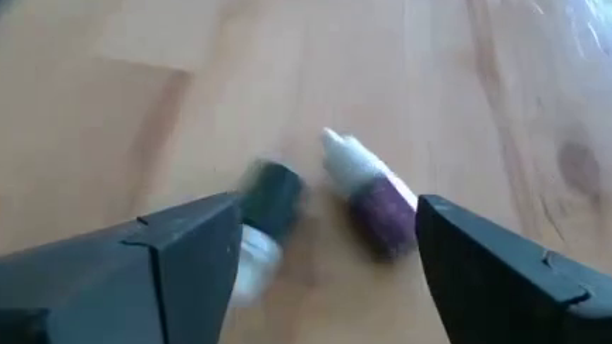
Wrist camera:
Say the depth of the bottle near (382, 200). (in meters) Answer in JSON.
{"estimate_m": 0.140}
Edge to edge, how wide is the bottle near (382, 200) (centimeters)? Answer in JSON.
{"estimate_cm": 1.7}
